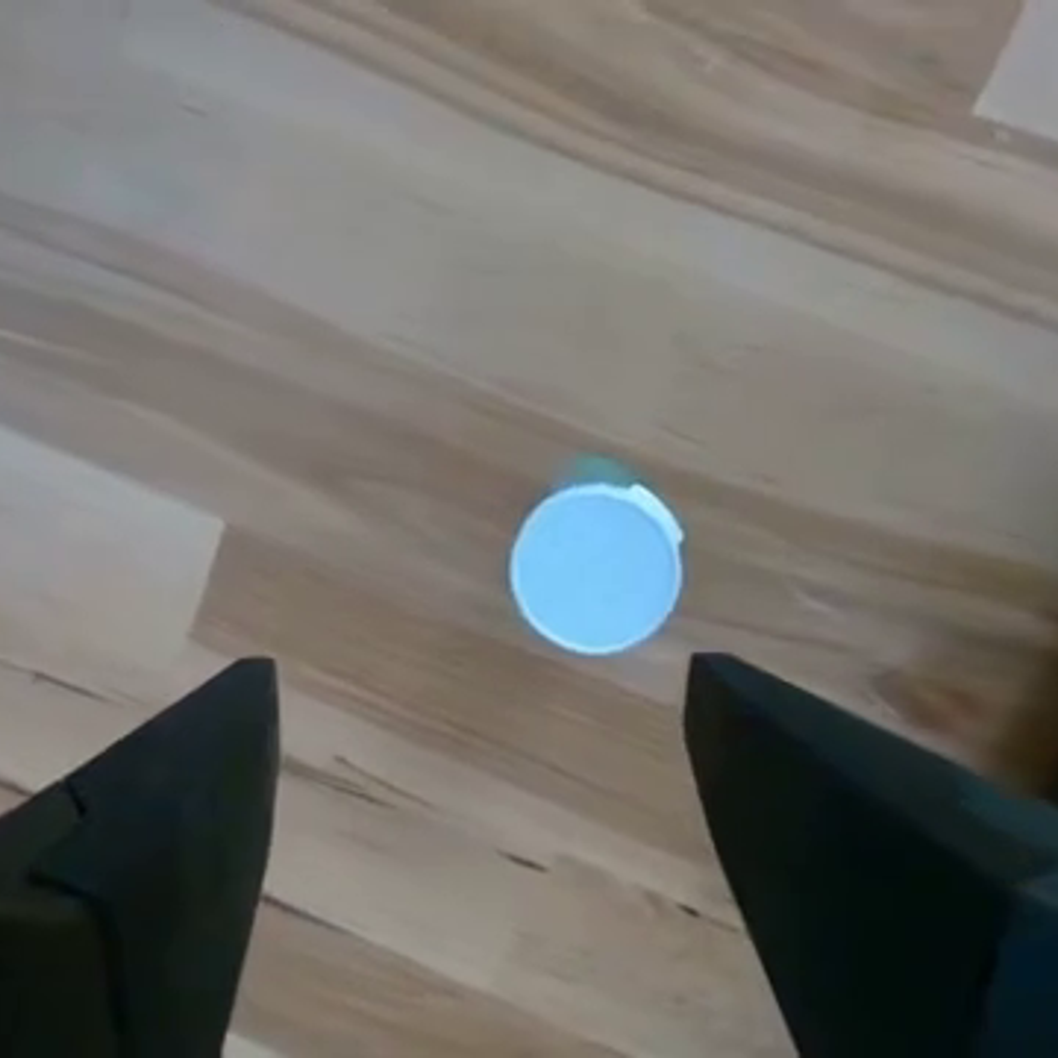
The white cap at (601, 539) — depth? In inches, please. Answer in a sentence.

The estimated depth of the white cap at (601, 539) from the camera is 5.8 inches.

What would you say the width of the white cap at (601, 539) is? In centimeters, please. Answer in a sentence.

Measured across, the white cap at (601, 539) comes to 2.6 centimeters.

